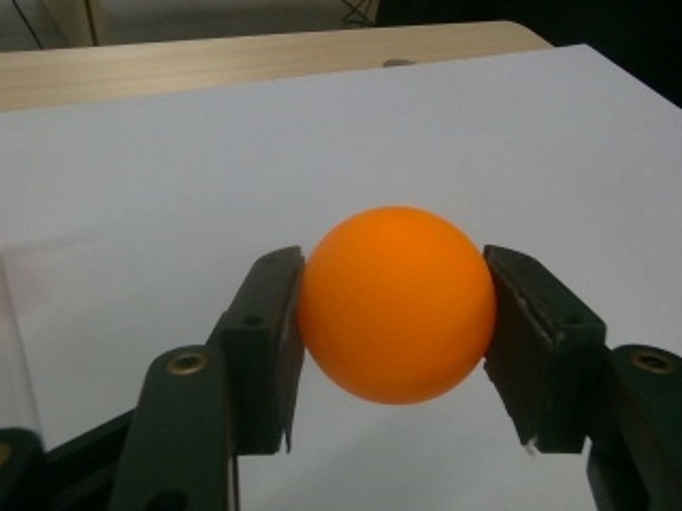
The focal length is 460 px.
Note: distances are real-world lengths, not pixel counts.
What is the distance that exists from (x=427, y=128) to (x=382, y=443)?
9.36 inches

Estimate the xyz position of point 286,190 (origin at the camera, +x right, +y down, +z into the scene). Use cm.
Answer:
(-3.2, -3.8, 27.2)

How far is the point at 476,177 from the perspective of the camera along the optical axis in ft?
1.050

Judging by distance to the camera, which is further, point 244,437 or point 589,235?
point 589,235

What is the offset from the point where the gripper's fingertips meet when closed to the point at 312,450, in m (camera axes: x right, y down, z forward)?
(-0.023, 0.069, 0.067)

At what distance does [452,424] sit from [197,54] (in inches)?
13.55

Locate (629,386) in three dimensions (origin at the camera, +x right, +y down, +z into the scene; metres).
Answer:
(0.038, 0.017, 0.059)

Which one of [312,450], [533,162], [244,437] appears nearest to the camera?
[244,437]

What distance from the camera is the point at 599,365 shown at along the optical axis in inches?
2.65

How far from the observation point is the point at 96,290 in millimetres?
206

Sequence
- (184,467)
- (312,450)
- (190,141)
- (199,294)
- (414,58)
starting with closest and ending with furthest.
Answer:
1. (184,467)
2. (312,450)
3. (199,294)
4. (190,141)
5. (414,58)

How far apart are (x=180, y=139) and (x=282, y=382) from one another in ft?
0.785

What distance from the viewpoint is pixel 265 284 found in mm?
87

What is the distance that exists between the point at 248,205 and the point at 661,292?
25.9cm

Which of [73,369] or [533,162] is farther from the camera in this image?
[533,162]

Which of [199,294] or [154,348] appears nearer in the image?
[154,348]

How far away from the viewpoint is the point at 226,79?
37.1cm

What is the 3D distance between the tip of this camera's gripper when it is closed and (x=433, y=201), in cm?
19.1

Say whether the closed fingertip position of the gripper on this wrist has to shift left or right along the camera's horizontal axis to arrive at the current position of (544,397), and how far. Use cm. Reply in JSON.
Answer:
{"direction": "right", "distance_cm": 2.0}

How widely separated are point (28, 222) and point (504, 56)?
1.423ft

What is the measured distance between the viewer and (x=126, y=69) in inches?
13.73

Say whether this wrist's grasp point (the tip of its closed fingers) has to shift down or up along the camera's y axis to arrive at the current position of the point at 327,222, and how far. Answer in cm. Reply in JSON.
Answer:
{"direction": "up", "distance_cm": 2.6}

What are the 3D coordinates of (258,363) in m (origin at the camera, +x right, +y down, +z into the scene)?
(-0.013, 0.017, 0.072)

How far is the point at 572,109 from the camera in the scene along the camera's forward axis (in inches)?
16.46

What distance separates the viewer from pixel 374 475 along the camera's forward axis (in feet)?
0.589

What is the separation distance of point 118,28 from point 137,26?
0.064m

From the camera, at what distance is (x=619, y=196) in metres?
0.343
